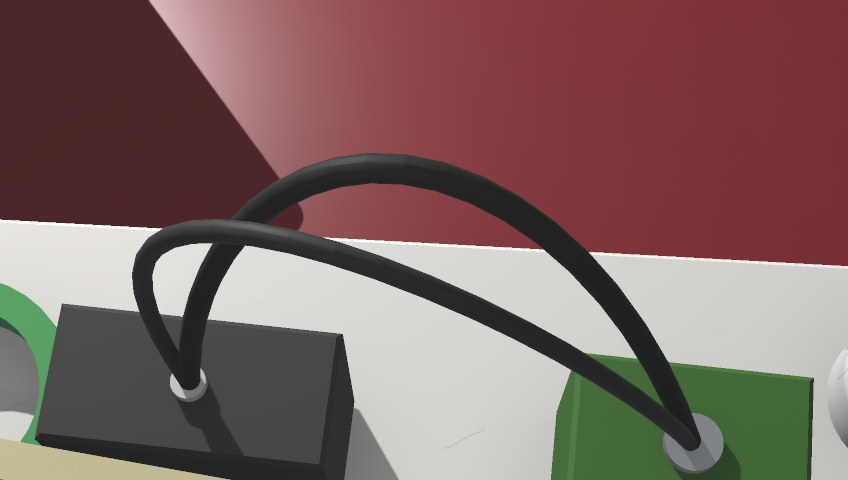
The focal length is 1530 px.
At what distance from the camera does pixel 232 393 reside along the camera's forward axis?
1.818 ft

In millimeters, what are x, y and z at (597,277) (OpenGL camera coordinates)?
(49, -11, -433)

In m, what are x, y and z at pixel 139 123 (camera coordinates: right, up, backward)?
(-0.274, 0.112, -1.475)

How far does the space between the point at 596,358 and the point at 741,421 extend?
0.187 ft

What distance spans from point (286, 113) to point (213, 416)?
3.107 feet

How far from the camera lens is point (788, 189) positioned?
1.452m

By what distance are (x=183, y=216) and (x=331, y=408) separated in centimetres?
91.3

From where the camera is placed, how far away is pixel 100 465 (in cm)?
43.1

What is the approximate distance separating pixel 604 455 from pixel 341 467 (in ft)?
0.404

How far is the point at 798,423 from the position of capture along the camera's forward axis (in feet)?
1.832

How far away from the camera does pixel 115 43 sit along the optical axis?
4.933ft

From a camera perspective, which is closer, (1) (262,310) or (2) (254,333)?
(2) (254,333)

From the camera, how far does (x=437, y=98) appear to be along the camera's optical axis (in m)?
1.484

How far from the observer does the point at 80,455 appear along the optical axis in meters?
0.432

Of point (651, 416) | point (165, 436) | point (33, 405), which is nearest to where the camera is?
point (651, 416)

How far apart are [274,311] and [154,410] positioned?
13.1 centimetres

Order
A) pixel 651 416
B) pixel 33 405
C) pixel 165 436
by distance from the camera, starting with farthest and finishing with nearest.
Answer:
1. pixel 33 405
2. pixel 165 436
3. pixel 651 416

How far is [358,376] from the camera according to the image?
0.666 metres

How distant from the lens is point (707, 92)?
148.6cm

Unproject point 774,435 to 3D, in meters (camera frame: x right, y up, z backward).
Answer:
(0.127, -0.071, -0.557)

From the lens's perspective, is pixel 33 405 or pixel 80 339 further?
pixel 33 405

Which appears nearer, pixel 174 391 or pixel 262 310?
pixel 174 391

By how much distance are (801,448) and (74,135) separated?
104.5 centimetres
